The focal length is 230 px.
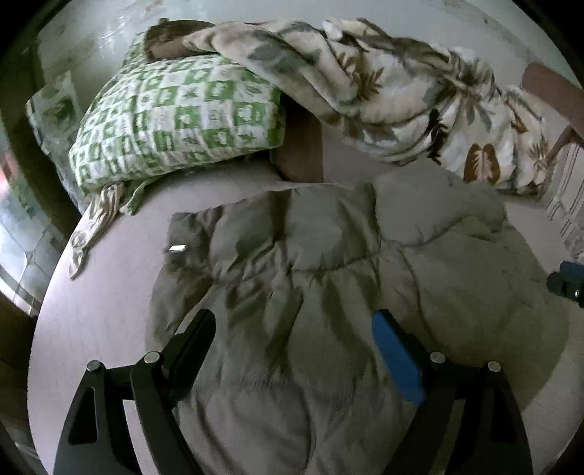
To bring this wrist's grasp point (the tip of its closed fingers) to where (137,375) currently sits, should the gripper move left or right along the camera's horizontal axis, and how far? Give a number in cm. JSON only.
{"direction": "left", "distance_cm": 5.4}

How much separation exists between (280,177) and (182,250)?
1.005 feet

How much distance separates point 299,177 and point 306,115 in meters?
0.13

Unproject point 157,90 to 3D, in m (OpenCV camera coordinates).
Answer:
(-0.222, -0.265, 0.252)

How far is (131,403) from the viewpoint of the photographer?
161mm

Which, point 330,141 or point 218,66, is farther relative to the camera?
point 330,141

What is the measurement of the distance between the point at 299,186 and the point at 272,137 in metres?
0.14

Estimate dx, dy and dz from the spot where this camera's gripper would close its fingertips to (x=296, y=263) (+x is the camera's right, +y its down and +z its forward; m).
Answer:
(0.004, -0.024, 0.045)

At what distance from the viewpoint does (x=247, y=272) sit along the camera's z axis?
0.578 feet

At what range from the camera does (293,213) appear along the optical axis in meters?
0.20

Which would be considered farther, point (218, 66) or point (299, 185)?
point (299, 185)

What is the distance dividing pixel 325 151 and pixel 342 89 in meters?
0.13

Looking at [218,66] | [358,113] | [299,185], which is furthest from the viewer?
[299,185]

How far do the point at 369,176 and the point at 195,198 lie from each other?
0.34 m

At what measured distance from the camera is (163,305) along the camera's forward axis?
160 millimetres

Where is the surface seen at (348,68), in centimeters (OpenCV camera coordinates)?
(10.1, -32.2, 29.3)

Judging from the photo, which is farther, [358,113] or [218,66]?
[358,113]

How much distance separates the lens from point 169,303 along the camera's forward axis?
161 millimetres

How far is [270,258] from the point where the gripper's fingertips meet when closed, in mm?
59

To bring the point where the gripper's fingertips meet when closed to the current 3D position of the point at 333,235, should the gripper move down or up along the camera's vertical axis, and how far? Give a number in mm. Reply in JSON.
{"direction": "up", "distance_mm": 47}

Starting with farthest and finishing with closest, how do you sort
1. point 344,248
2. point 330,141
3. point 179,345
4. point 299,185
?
point 299,185 → point 330,141 → point 344,248 → point 179,345

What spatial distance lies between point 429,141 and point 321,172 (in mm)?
228

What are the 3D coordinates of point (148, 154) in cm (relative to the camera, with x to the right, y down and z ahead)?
(-24.3, -16.3, 30.2)

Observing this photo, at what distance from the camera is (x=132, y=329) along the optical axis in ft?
0.73

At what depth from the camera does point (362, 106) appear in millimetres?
314

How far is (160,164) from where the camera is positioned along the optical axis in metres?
0.33

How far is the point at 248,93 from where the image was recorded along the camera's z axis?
25.8 cm
